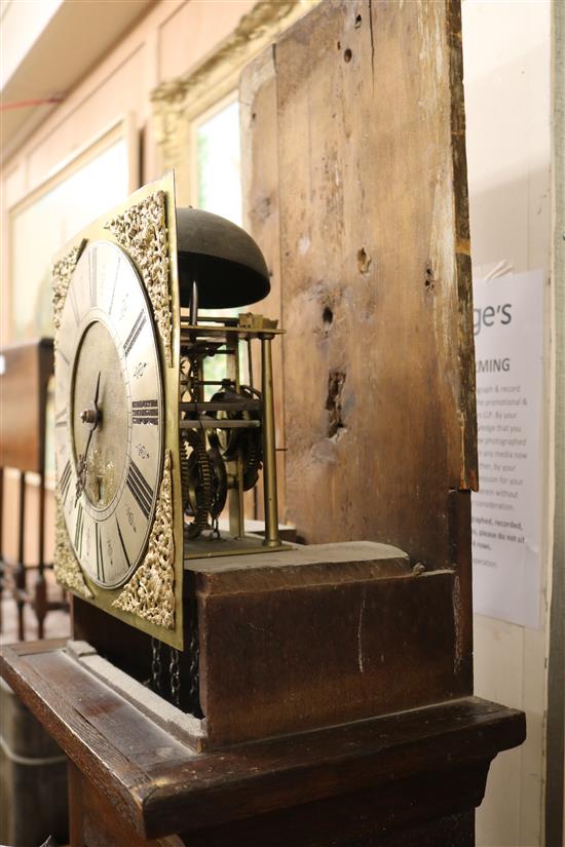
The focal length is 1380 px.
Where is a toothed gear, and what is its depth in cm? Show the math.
Pixel: (195, 482)
Edges: (192, 430), (198, 534)
Apparent span = sqrt((198 - 192)^2 + (534 - 430)^2) = 104 px
Physical span: about 6.6 cm
Depth = focal length * physical span / apparent span = 1380 * 6.6 / 104 = 87.6 cm
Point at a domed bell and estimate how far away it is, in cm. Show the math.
Pixel: (218, 262)
Edges: (177, 209), (251, 302)
Apparent span = sqrt((251 - 177)^2 + (302 - 209)^2) = 119 px
Physical span: about 7.8 cm
Depth = focal length * physical span / apparent span = 1380 * 7.8 / 119 = 90.5 cm
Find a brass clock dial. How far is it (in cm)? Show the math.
Pixel: (108, 414)
Edges: (105, 241), (111, 586)
Apparent span = sqrt((111 - 105)^2 + (586 - 241)^2) = 345 px
Physical span: about 22.7 cm
Depth = focal length * physical span / apparent span = 1380 * 22.7 / 345 = 90.8 cm
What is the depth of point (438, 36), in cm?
89.3
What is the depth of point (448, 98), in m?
0.887
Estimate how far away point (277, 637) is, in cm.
81.6
